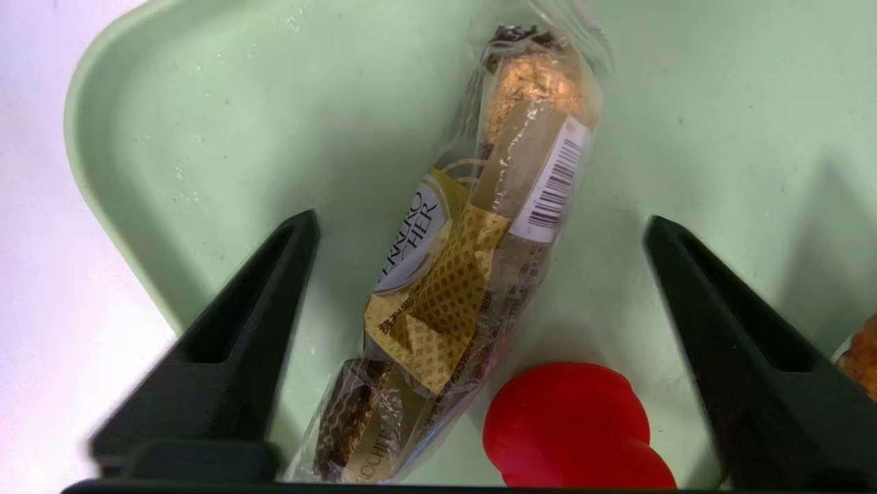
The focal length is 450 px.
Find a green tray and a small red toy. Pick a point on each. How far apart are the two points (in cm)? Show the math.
Green tray: at (260, 108), depth ≈ 11.9 cm
Small red toy: at (567, 420), depth ≈ 11.6 cm
Offset across the image ≈ 11.6 cm
Depth offset = 11.9 - 11.6 = 0.3 cm
Distance = √(offset across the image² + depth offset²) = √(11.6² + 0.3²) = 11.6 cm
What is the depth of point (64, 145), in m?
0.114
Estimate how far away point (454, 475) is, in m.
0.147
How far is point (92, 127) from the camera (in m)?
0.113
